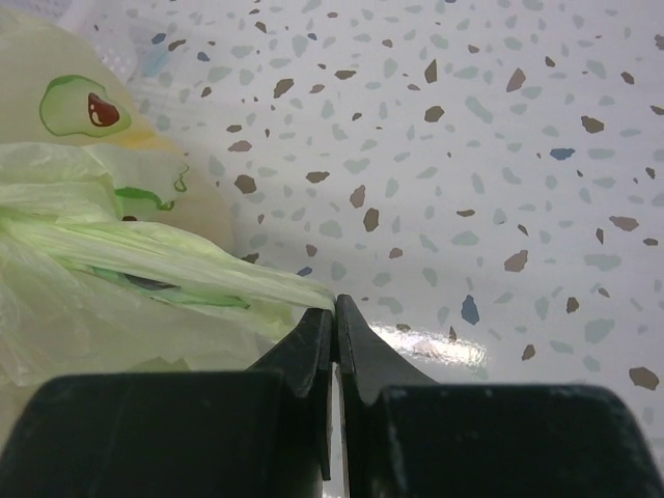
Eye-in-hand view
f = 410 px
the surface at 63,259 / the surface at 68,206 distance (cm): 2.0
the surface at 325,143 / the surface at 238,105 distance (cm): 9.4
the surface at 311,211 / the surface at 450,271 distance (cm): 12.1
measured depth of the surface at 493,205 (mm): 325
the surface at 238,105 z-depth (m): 0.375
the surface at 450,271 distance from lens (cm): 31.2
